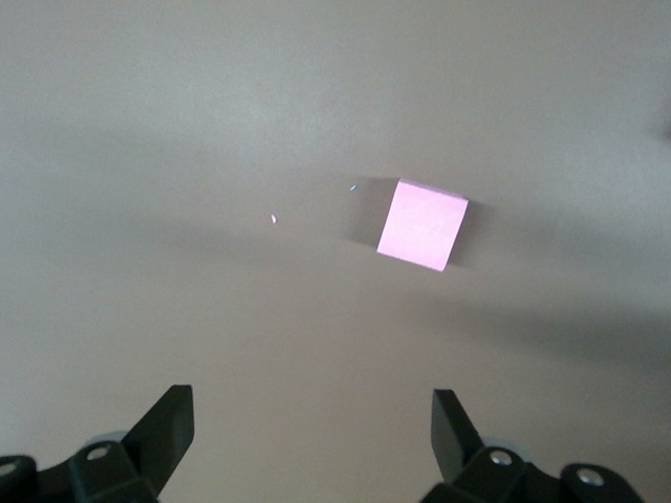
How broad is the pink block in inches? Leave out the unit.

2.3

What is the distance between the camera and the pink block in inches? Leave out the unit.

13.4

